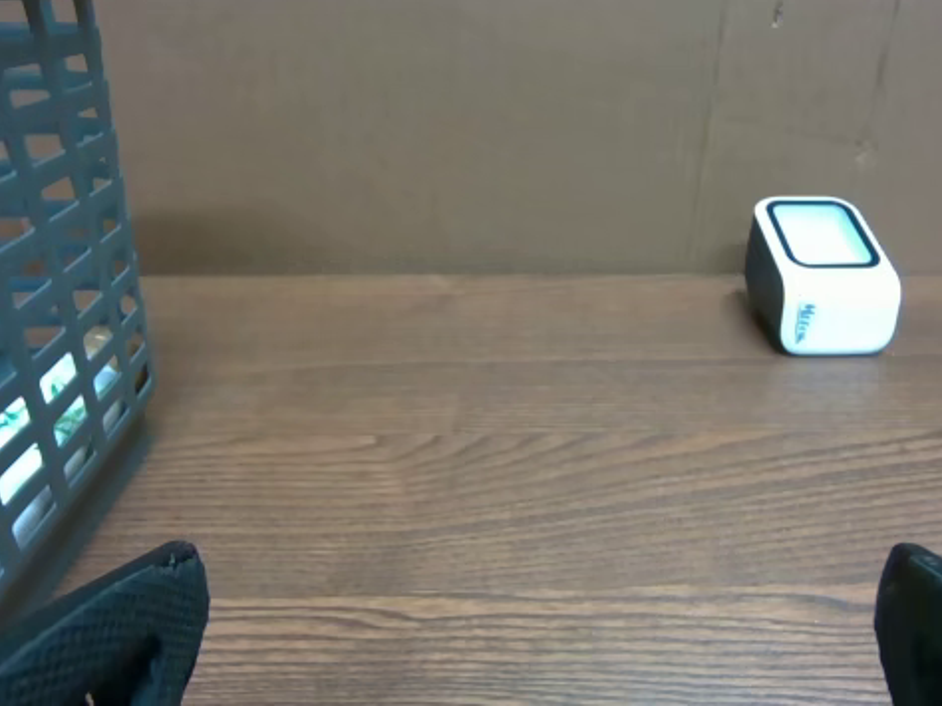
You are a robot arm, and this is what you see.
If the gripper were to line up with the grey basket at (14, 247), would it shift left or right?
left
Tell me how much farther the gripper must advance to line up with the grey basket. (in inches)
7.3 inches
